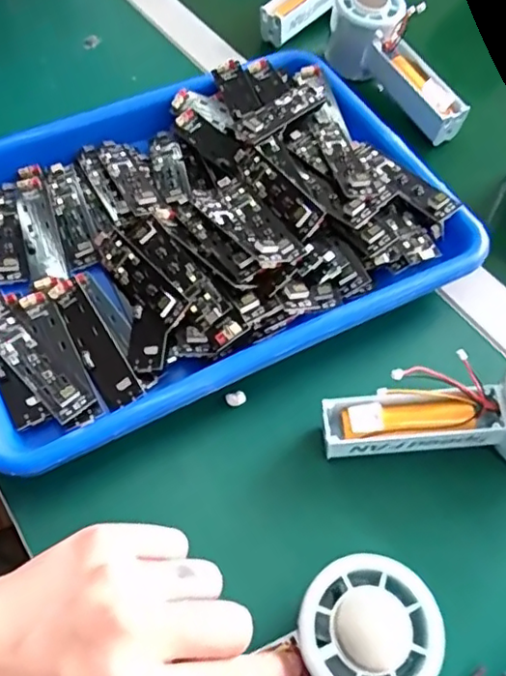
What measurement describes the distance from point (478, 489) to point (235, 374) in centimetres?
15.3

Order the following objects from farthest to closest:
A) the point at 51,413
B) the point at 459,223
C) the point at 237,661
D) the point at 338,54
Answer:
the point at 338,54 > the point at 459,223 > the point at 51,413 > the point at 237,661

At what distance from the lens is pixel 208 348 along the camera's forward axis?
1.166 ft

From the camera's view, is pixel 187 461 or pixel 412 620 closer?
pixel 412 620

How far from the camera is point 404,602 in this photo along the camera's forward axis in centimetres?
25.6

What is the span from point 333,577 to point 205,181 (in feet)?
0.949

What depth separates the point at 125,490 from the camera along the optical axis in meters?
0.348

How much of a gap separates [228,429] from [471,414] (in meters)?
0.137

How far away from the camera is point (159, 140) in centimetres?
46.0

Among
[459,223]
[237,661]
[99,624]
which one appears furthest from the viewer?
[459,223]

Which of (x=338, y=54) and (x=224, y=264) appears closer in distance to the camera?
(x=224, y=264)

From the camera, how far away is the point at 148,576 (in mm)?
241

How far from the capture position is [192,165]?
45.6cm

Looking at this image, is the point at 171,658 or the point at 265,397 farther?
the point at 265,397

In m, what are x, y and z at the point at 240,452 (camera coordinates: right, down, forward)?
(-0.007, 0.067, 0.355)

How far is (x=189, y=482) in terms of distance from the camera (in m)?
0.352

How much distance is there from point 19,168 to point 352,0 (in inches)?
12.07

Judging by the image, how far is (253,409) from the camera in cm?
36.2

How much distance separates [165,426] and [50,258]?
0.459 ft

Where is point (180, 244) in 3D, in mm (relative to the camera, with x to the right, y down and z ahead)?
(-46, -60, 378)

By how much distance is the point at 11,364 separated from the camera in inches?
13.76

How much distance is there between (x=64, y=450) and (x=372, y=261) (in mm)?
217

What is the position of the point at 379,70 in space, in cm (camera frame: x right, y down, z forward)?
(11.0, -23.5, 52.3)
